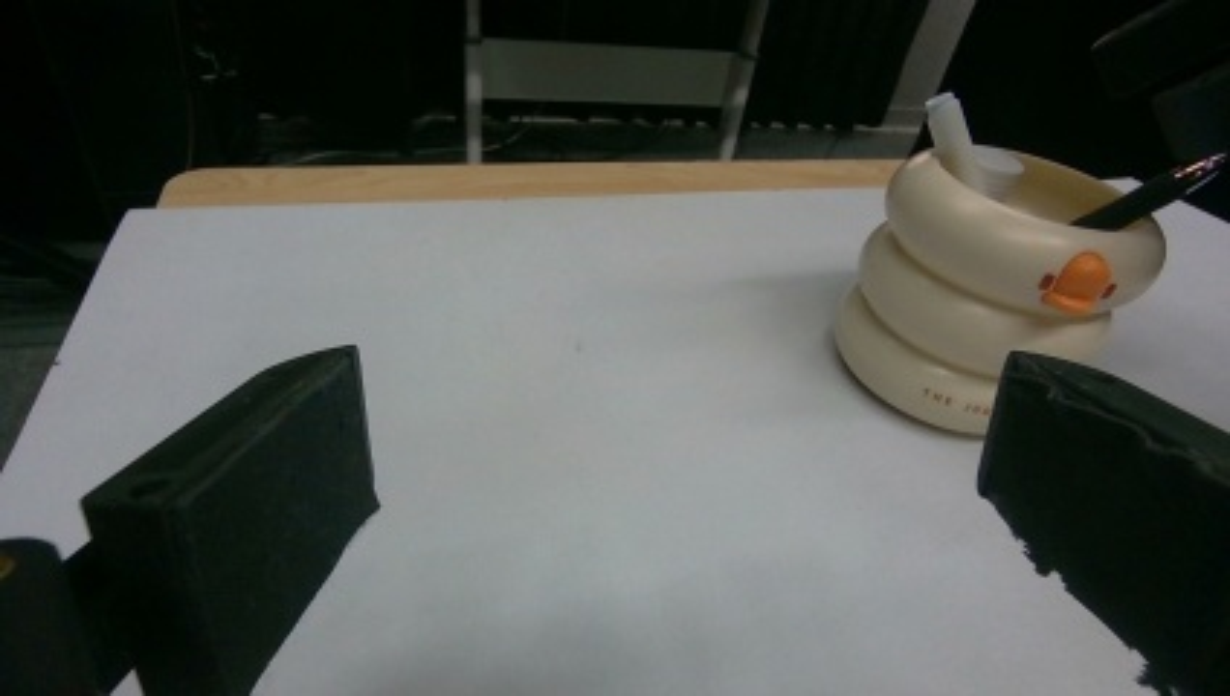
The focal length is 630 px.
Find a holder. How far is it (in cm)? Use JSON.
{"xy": [958, 311], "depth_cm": 24.1}
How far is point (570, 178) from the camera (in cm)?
47.6
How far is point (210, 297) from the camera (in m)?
0.281
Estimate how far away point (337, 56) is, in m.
1.548
